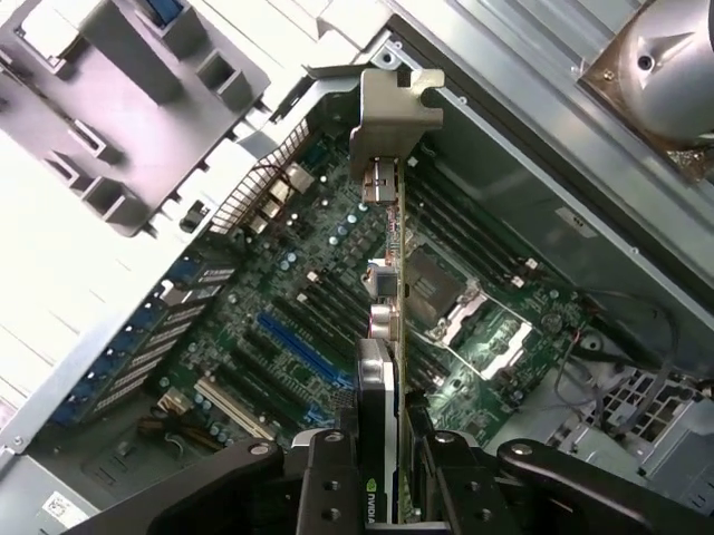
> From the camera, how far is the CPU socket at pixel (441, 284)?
16.0 inches
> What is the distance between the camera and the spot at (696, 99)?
14.9 inches
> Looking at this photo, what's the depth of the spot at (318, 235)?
15.8 inches
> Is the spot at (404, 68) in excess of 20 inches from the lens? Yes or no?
no
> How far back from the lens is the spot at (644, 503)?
3.1 inches
